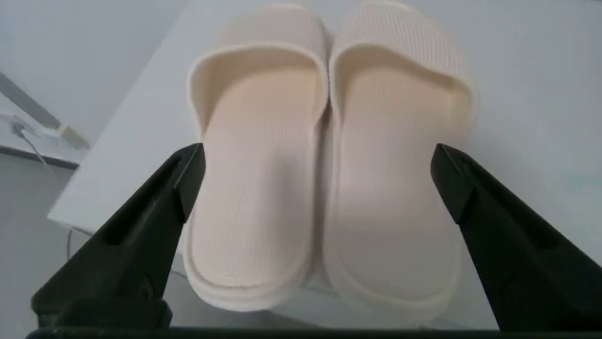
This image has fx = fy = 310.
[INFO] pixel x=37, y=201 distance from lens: 128.3 cm
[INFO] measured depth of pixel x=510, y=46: 28.9 cm
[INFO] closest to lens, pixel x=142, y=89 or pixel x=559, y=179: pixel x=559, y=179
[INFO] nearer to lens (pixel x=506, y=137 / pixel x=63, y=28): pixel x=506, y=137
